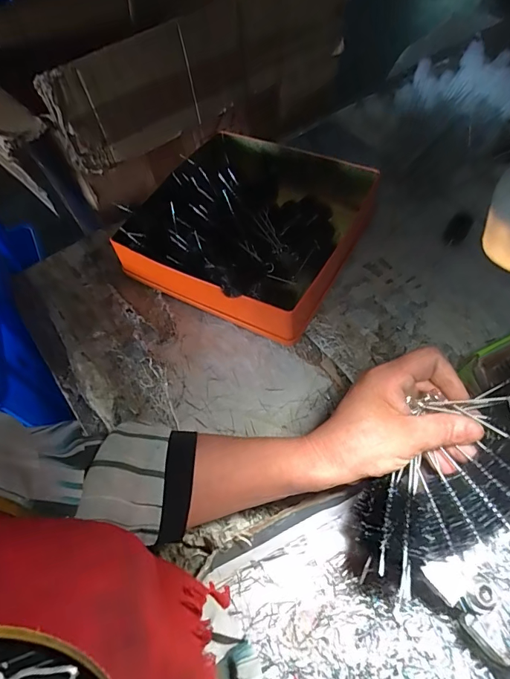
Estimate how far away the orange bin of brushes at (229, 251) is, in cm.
52.0
